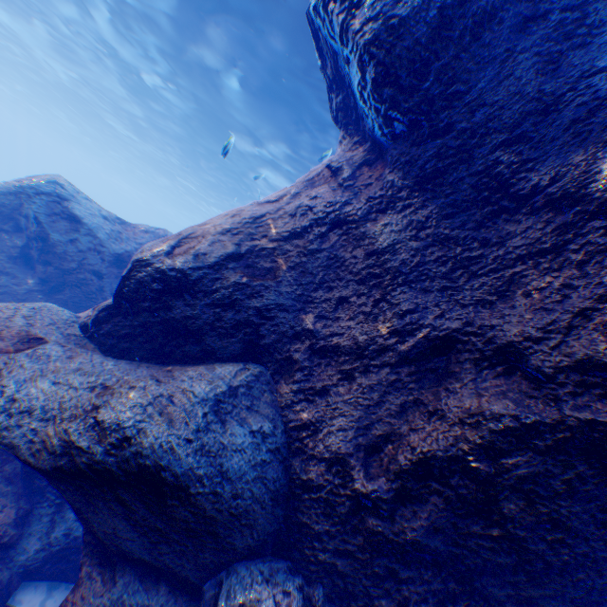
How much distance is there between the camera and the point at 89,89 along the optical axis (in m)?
22.5

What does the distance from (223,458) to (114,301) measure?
8.54 ft

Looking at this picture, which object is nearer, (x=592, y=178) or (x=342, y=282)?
(x=592, y=178)

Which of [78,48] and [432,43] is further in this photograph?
[78,48]

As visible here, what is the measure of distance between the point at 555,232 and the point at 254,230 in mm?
3241

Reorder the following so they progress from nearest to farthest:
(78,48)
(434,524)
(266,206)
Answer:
(434,524)
(266,206)
(78,48)

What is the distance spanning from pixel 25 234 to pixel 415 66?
344 inches

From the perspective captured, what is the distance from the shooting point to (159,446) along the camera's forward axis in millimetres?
2756

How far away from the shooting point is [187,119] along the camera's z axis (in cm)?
1859

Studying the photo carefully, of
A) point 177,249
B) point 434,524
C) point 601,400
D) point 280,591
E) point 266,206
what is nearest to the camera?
point 601,400

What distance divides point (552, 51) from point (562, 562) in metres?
4.40

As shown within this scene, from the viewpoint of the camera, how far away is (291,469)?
3324 mm

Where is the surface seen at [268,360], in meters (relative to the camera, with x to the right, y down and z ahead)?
(-0.44, 0.73, 3.86)

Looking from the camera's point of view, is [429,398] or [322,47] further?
[322,47]

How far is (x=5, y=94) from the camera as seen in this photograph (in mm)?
40500

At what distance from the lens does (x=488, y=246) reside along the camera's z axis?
10.2 ft

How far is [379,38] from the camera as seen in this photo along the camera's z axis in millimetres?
3049

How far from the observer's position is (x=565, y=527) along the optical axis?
235 centimetres

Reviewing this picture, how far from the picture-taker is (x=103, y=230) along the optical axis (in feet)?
23.6

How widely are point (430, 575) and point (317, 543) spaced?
3.52 ft

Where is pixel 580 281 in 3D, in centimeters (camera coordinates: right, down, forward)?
(221, -18, 242)

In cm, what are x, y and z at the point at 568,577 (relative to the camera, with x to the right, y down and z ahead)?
(210, 216, 240)

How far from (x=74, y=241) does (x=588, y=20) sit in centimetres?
874
